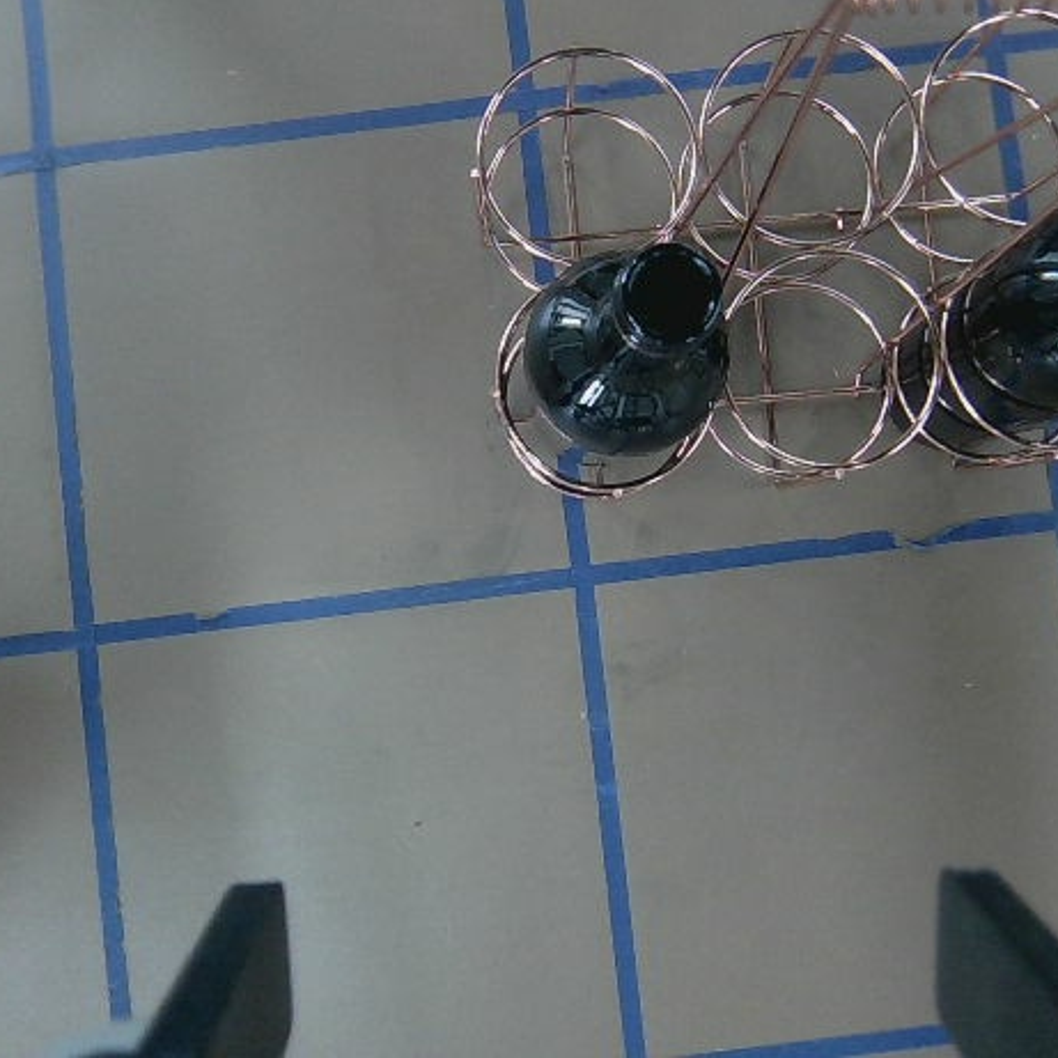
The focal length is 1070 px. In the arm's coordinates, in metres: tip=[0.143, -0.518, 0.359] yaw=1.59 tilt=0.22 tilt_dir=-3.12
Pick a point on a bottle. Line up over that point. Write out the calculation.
Bottle: pixel (625, 333)
Where the gripper would land: (557, 704)
Offset right in the picture ~ 0.015 m
Offset up in the picture ~ 0.114 m
Picture right, in the arm's axes = (cos(yaw), sin(yaw)) = (cos(1.59), sin(1.59)) = (-0.019, 1.000)
Picture up, in the arm's axes = (-sin(yaw), cos(yaw)) = (-1.000, -0.019)
Move = offset right * picture right + offset up * picture up = 0.015 * (-0.019, 1.000) + 0.114 * (-1.000, -0.019) = (-0.114, 0.013) m
Target = tip + move = (0.143, -0.518) + (-0.114, 0.013) = (0.029, -0.505) m
Distance to move = sqrt((-0.114)**2 + 0.013**2) = 0.115 m
Lined up to begin with (within 0.02 m)? 0.115 >= 0.02, so no
